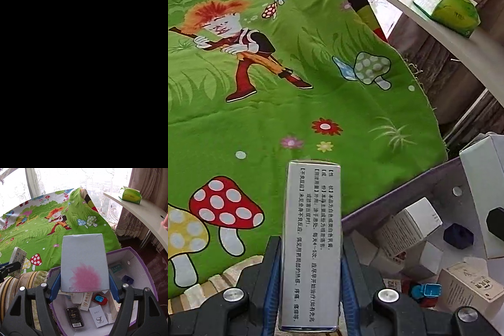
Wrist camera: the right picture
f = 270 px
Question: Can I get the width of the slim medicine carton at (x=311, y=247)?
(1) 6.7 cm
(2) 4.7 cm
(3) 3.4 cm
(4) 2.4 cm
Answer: 4

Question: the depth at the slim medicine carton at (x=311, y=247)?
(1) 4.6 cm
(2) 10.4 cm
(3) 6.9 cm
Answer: 2

